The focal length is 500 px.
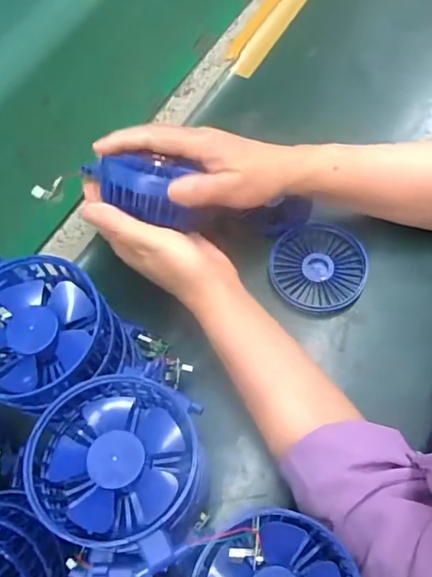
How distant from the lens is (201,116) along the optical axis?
0.546 meters

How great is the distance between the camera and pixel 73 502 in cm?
27.0

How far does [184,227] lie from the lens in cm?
45.3

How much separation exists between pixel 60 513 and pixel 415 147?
1.268 feet

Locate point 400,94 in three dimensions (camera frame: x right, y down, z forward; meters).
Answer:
(0.201, -0.204, 0.557)

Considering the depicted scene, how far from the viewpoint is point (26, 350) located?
0.299 meters

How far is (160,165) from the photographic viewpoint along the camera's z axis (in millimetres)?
405

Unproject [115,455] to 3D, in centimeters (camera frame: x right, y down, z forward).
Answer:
(-5.4, 9.2, 26.3)

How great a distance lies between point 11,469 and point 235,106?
414mm

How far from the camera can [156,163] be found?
404 mm

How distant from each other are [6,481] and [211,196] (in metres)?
0.254

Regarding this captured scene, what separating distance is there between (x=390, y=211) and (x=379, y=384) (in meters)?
0.152

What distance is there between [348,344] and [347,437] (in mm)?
128

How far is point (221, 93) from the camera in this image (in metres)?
0.557

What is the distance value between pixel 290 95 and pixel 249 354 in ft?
1.084

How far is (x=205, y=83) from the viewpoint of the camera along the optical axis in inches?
22.12

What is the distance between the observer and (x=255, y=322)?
1.208ft

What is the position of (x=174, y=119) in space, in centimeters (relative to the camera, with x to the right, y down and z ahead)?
(-4.2, -17.2, 54.6)
